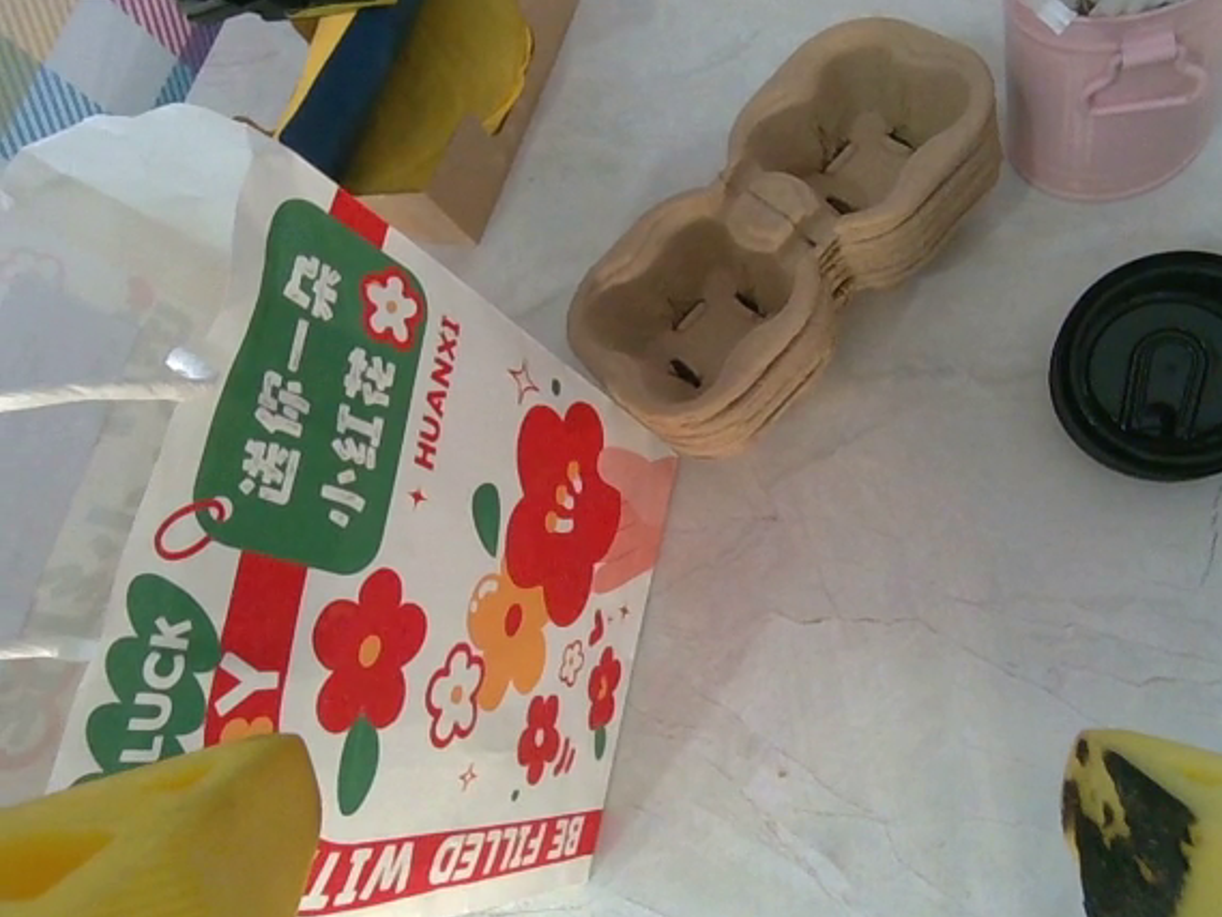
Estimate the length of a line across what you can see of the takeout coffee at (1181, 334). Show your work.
Physical size ≈ 9.0 cm
Edge pixels: (1181, 252), (1181, 479)
Size in the image = 479 − 252 = 227 px
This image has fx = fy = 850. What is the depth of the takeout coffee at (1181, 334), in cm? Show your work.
Depth = focal length × physical size ÷ size in the image = 850 × 9.0 ÷ 227 = 33.7 cm
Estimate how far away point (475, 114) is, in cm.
54.3
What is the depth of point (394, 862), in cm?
25.8
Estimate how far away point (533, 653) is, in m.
0.323
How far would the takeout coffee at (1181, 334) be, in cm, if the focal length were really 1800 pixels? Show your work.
Depth = focal length × physical size ÷ size in the image = 1800 × 9.0 ÷ 227 = 71.4 cm
